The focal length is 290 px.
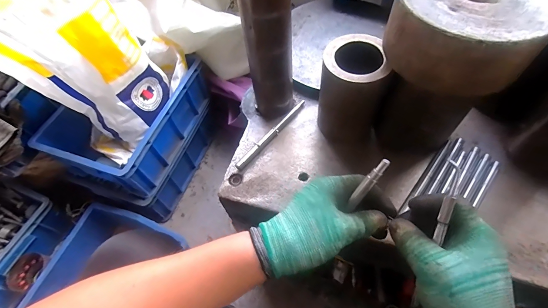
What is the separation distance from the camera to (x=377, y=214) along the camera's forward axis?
304mm

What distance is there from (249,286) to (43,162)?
2.747 feet

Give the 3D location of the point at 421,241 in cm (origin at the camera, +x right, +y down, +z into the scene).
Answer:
(13.1, 7.7, 25.7)

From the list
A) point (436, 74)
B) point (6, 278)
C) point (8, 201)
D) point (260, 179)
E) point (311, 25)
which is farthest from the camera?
point (8, 201)

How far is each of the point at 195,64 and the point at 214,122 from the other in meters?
0.268

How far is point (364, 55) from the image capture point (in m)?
0.367

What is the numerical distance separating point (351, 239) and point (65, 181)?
0.853m

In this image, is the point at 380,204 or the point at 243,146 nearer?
the point at 380,204

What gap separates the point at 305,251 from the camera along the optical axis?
10.71 inches

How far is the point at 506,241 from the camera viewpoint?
373mm

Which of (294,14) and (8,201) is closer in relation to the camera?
(294,14)

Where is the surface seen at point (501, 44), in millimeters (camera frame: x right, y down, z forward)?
(190, -91, 242)

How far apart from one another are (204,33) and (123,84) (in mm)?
238

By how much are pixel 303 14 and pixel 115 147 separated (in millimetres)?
618

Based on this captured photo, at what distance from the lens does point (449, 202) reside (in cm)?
25.6

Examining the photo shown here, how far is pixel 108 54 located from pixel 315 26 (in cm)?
43.1

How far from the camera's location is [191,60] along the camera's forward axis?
812 millimetres

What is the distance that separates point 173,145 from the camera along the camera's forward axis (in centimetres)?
80.4

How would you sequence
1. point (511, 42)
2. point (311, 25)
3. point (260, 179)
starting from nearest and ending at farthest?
1. point (511, 42)
2. point (260, 179)
3. point (311, 25)

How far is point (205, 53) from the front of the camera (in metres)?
0.818

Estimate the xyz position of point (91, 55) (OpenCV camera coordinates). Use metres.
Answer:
(-0.370, -0.201, 0.589)

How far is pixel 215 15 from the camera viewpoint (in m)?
0.761

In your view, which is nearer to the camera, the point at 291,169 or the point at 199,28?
the point at 291,169
